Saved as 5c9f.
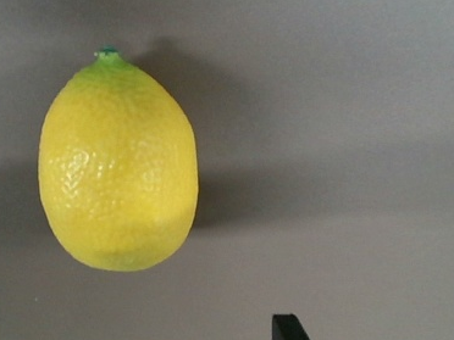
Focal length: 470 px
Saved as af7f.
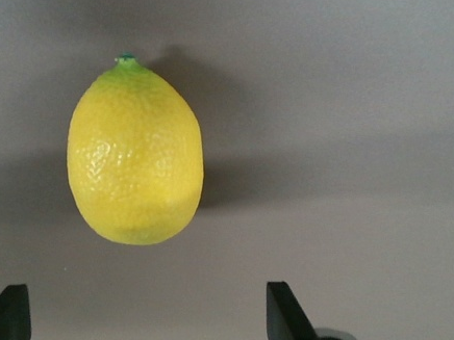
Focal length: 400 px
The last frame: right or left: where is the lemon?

left

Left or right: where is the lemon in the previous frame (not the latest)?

left

